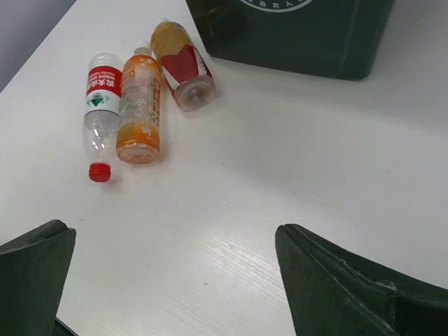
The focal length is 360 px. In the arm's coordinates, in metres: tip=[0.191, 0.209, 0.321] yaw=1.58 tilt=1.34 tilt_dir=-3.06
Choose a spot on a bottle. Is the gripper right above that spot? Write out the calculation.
Bottle: at (185, 69)
Spot straight below the gripper: (252, 311)
Error right in the picture ≈ -0.062 m
Error up in the picture ≈ 0.330 m
Picture right, in the arm's axes = (cos(yaw), sin(yaw)) = (cos(1.58), sin(1.58)) = (-0.009, 1.000)
Picture up, in the arm's axes = (-sin(yaw), cos(yaw)) = (-1.000, -0.009)
Move = error right · picture right + error up · picture up = -0.062 · (-0.009, 1.000) + 0.330 · (-1.000, -0.009) = (-0.329, -0.065) m
Target = tip + move = (0.191, 0.209) + (-0.329, -0.065) = (-0.138, 0.144) m
Distance to move = √((-0.329)² + (-0.065)²) = 0.335 m
Lined up (within 0.02 m)? 0.335 ≥ 0.02, so no
